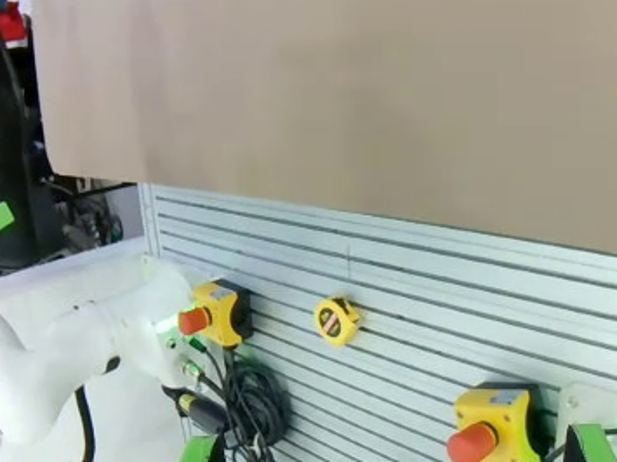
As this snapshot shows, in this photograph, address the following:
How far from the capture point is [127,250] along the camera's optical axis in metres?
2.252

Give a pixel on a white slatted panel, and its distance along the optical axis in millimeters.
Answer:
(527, 303), 587 millimeters

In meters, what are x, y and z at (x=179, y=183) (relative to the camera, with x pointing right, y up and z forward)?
(-0.154, 0.057, 0.747)

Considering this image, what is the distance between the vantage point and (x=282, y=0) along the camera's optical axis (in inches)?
21.42

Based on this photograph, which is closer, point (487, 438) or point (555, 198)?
point (555, 198)

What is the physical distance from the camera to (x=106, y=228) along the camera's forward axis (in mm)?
3245

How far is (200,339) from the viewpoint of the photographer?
1001mm

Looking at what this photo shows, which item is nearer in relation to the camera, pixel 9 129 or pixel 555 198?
pixel 555 198

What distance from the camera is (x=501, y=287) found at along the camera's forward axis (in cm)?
60.6

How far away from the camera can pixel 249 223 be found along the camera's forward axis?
35.45 inches

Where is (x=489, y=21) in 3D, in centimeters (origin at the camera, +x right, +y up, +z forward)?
(11.9, 14.3, 40.1)

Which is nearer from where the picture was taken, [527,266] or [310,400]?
[527,266]

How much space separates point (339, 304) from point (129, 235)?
2.545 metres

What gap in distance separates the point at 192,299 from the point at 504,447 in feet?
1.964

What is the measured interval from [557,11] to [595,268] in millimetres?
257

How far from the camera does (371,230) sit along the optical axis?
72.4 cm

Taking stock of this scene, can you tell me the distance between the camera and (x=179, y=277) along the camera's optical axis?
1040mm

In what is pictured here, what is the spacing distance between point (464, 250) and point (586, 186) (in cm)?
25.7
